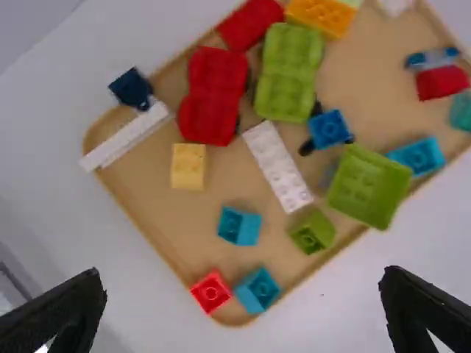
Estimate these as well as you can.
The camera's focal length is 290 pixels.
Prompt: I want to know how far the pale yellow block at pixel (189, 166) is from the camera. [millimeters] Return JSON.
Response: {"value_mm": 288}

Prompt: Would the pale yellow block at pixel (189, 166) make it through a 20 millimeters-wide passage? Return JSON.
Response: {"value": false}

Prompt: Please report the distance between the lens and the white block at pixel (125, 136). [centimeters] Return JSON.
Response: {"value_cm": 26.6}

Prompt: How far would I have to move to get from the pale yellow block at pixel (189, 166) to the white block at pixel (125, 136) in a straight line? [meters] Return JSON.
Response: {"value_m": 0.066}

